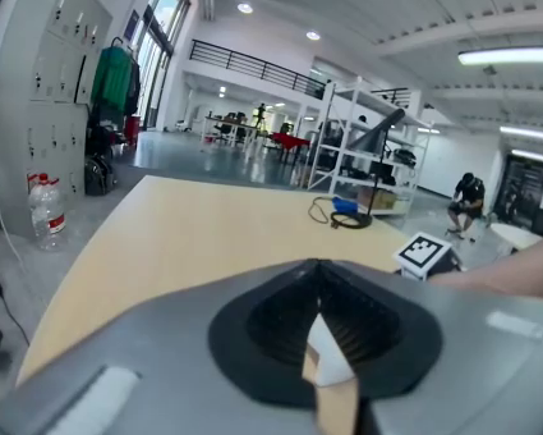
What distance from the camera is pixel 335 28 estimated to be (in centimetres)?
169.9

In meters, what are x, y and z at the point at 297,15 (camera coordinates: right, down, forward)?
(0.177, -2.455, 1.549)

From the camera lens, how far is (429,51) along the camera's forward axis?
1471mm

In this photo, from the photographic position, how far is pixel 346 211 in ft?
2.709

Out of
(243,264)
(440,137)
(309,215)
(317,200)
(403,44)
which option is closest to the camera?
(243,264)

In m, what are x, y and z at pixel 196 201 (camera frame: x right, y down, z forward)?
(-0.266, -0.049, 0.687)

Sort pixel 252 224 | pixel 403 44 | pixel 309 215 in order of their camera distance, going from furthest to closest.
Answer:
1. pixel 403 44
2. pixel 309 215
3. pixel 252 224

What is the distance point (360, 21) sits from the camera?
1478 mm

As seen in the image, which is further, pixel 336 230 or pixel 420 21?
pixel 420 21

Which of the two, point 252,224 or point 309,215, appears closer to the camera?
point 252,224

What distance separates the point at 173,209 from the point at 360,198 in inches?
116.01

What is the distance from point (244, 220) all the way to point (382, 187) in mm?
2640

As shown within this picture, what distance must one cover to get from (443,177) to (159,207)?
21.840 ft

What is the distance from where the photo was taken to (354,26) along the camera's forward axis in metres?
1.636

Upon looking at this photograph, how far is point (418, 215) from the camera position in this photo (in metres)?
3.393

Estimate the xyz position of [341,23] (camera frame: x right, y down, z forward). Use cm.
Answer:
(85.2, -264.5, 166.1)

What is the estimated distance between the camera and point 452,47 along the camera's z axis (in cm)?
114.1

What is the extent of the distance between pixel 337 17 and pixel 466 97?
289.7 cm

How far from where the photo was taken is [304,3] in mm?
1454

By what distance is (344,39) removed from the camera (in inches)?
70.79

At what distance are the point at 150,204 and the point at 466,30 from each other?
2911mm

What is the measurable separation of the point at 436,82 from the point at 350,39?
2.125 metres

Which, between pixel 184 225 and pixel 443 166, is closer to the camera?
pixel 184 225
